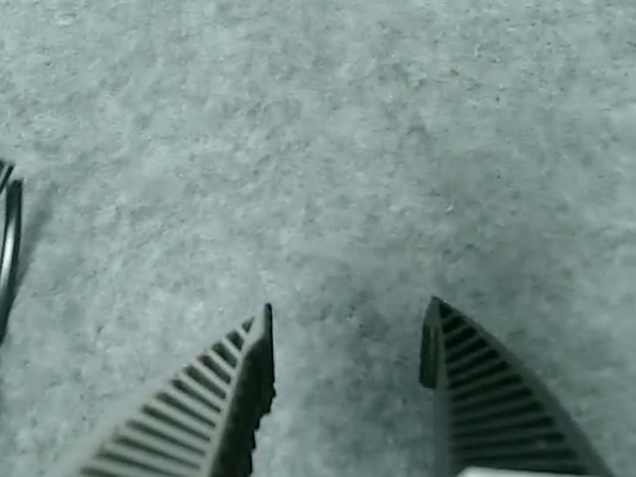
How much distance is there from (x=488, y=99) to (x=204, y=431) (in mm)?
131

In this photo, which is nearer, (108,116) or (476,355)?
(476,355)

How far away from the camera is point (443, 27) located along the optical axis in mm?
185

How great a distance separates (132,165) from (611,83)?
0.146m

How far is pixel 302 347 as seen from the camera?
0.168 metres

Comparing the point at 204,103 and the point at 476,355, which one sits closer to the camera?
the point at 476,355

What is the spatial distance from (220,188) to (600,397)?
12.0 centimetres

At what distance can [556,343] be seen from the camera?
0.543 ft

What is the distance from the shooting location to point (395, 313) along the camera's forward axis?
16.8 cm

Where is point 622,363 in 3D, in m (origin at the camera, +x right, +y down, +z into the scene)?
(0.082, 0.033, 0.164)

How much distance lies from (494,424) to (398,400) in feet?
0.253

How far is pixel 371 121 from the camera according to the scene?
182 millimetres

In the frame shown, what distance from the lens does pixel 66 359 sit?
0.569 feet

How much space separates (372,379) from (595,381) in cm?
5.9

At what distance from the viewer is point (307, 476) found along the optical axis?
6.40 inches

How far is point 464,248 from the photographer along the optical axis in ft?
0.563

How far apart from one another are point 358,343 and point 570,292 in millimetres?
60

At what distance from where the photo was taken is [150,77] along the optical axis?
198 mm

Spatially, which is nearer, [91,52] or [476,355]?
[476,355]

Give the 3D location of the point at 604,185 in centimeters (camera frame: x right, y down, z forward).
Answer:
(8.2, -1.5, 17.2)

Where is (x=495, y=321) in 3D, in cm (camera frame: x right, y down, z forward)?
(4.9, 2.3, 16.7)
